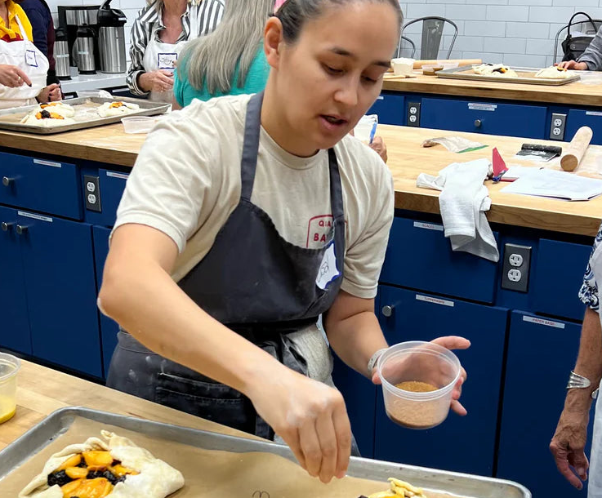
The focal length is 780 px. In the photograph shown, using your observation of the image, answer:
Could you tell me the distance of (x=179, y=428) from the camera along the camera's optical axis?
1273mm

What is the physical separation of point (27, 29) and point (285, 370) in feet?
12.0

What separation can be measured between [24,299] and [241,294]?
7.90ft

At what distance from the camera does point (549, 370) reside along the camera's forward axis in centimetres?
237

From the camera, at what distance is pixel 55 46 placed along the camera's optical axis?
5.34 metres

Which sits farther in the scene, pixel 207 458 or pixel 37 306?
pixel 37 306

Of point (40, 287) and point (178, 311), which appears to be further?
point (40, 287)

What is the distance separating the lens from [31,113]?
3.48 meters

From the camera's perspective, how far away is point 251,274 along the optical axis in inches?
54.7

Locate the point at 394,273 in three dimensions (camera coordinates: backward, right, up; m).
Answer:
(-2.57, 0.31, -0.08)

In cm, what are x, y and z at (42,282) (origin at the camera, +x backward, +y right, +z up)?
(-342, -114, -15)

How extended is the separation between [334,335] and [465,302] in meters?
0.99

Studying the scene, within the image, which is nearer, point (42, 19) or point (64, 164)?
point (64, 164)

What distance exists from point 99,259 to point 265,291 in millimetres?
1953

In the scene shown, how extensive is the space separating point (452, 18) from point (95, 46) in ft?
11.3

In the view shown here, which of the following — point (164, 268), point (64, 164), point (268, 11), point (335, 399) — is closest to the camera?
point (335, 399)

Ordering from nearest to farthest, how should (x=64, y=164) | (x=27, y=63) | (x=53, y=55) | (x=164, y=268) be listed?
(x=164, y=268) < (x=64, y=164) < (x=27, y=63) < (x=53, y=55)

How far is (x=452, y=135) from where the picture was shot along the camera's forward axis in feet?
11.1

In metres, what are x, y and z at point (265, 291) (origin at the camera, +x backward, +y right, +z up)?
(-1.41, -0.07, -0.08)

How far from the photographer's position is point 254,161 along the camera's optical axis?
133 centimetres

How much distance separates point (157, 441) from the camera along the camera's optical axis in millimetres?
1271

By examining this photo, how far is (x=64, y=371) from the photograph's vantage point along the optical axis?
3.48 meters

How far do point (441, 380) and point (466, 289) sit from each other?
123cm
